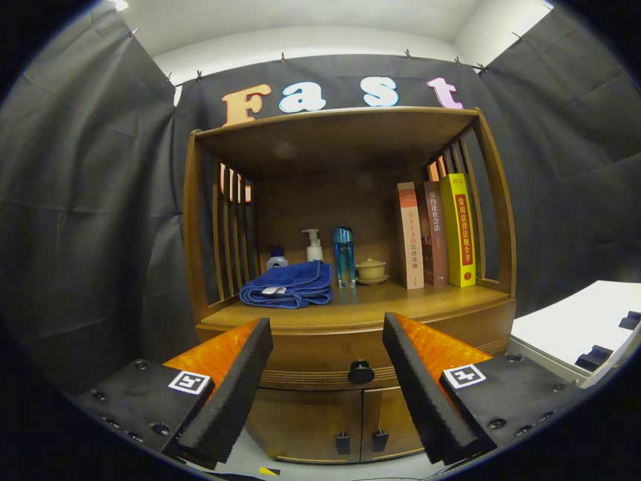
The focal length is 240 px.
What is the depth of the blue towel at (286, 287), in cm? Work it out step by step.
Actual size ≈ 20.6 cm
Opposite edges: (239, 295), (332, 280)
Size in the image = √((332 − 239)² + (295 − 280)²) = 94 px
Depth = focal length × actual size / size in the image = 240 × 20.6 / 94 = 52.6 cm
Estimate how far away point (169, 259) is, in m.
0.96
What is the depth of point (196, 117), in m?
1.20
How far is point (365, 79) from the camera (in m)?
1.21
